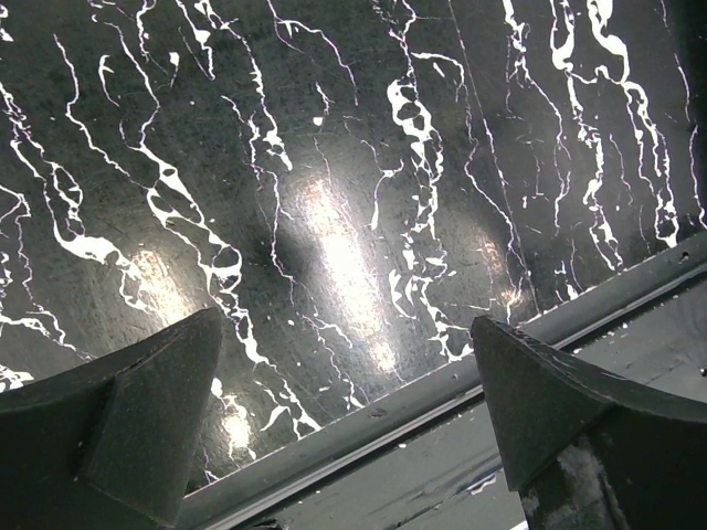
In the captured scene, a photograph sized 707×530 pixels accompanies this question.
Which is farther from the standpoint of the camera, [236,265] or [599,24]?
[599,24]

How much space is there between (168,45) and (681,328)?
1.491 feet

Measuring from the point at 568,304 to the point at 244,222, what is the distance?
26.0cm

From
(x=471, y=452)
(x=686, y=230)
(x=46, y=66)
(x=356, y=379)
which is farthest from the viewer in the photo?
(x=686, y=230)

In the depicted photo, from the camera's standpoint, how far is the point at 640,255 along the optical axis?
0.357 meters

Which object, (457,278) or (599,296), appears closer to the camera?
(457,278)

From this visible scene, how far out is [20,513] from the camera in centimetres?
6.2

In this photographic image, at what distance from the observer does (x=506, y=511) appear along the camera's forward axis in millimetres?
351

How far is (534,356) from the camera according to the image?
0.343 feet

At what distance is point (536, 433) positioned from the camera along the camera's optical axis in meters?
0.102

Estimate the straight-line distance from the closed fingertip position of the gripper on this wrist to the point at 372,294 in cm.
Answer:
15.4

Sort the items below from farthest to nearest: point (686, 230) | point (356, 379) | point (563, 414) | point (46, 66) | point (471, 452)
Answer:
point (686, 230)
point (471, 452)
point (356, 379)
point (46, 66)
point (563, 414)

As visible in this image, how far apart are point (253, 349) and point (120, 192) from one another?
12.6 cm

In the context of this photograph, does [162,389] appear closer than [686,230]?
Yes

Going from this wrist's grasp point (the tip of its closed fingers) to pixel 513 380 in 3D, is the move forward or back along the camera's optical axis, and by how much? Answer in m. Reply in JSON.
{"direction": "back", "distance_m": 0.033}

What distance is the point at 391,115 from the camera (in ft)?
0.942

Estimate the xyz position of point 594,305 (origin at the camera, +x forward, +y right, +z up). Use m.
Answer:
(0.355, 0.199, -0.030)

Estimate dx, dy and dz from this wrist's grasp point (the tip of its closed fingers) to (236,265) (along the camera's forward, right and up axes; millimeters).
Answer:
(127, -74, 22)

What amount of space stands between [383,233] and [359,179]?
0.040 metres

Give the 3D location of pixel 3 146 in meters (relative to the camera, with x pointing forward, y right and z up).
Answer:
(0.236, -0.194, 0.068)

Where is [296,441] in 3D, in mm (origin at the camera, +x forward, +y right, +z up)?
(304, -41, -122)

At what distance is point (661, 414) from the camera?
0.218 feet

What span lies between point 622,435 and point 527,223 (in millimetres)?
276

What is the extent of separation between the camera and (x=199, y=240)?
0.268 meters

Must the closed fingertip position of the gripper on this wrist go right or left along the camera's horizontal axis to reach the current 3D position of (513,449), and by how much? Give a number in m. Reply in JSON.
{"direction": "right", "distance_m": 0.045}

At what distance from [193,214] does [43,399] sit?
0.683 feet

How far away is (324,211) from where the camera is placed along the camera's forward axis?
28.5cm
